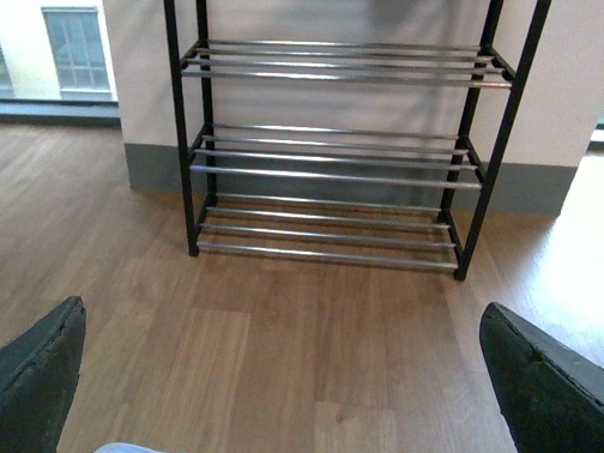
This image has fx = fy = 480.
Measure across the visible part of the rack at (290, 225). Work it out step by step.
Physical span ≈ 51.5 cm
Edge pixels: (173, 97), (521, 97)
Apparent span = 521 - 173 = 348 px
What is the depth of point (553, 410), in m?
0.078
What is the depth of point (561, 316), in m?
0.783
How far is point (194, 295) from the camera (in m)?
0.841
